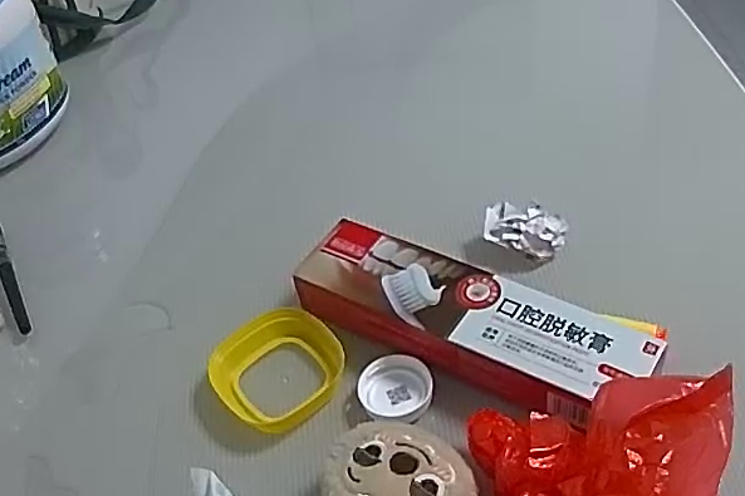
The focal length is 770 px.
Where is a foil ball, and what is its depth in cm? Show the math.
Location: (525, 230)
Edge pixels: (484, 214), (566, 243)
Apparent size = √((566 - 484)² + (243 - 214)²) = 87 px
Actual size ≈ 5.4 cm
Depth = focal length · actual size / apparent size = 770 · 5.4 / 87 = 47.8 cm
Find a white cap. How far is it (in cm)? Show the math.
Location: (397, 389)
Edge pixels: (356, 383), (433, 391)
Apparent size = √((433 - 356)² + (391 - 383)²) = 77 px
Actual size ≈ 4.3 cm
Depth = focal length · actual size / apparent size = 770 · 4.3 / 77 = 43.0 cm
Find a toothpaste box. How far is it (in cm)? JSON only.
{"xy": [479, 318], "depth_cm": 40.6}
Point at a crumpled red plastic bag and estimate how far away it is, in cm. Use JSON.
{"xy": [617, 494], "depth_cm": 28.5}
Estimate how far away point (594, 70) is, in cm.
60.3
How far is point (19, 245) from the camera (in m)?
0.531
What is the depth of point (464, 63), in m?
0.621
